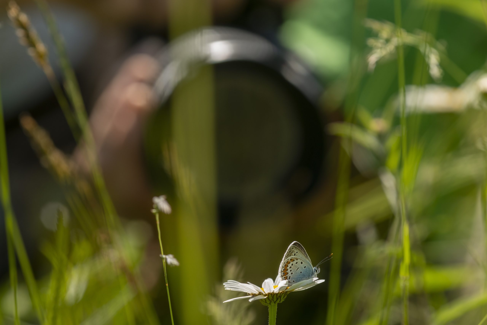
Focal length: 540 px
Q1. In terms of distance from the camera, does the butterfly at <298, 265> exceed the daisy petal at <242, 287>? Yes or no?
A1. Yes.

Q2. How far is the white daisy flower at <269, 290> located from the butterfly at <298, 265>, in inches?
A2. Approx. 2.0 in.

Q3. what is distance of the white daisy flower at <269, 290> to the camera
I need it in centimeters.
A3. Approx. 19.7 cm.

